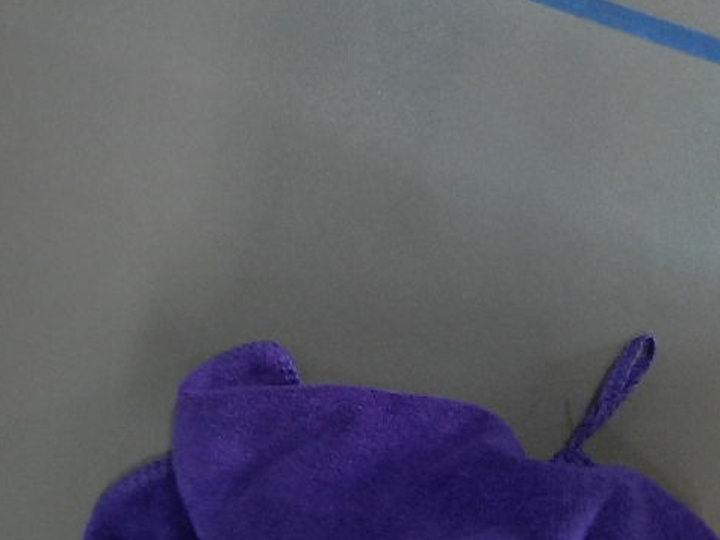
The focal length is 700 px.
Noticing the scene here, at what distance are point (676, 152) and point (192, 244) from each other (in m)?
0.179

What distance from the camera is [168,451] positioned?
0.232 metres

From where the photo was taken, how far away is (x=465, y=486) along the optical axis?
0.680 ft

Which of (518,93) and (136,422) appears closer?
(136,422)

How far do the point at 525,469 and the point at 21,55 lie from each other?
0.713 ft

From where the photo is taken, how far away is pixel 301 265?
243 millimetres

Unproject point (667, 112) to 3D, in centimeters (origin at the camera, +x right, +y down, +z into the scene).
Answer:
(11.3, -5.8, 26.3)

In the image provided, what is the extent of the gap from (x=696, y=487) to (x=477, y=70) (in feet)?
0.542

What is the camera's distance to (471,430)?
0.740 ft

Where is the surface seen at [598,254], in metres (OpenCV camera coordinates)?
(0.085, -0.006, 0.255)

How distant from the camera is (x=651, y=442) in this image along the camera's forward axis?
25.1 cm

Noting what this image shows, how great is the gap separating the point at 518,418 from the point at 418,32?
142 mm

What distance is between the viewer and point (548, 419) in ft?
0.812

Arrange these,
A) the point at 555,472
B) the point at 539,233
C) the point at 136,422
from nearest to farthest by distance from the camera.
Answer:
the point at 555,472
the point at 136,422
the point at 539,233

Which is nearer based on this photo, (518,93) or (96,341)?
(96,341)

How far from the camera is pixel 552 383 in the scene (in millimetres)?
249

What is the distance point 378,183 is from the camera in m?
0.249

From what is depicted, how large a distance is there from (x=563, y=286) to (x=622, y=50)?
9.2cm

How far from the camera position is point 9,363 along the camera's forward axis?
0.230 meters

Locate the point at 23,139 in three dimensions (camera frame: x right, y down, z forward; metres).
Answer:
(-0.118, -0.045, 0.237)

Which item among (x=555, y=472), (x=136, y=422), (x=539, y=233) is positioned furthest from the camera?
(x=539, y=233)

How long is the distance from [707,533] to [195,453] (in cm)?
15.7
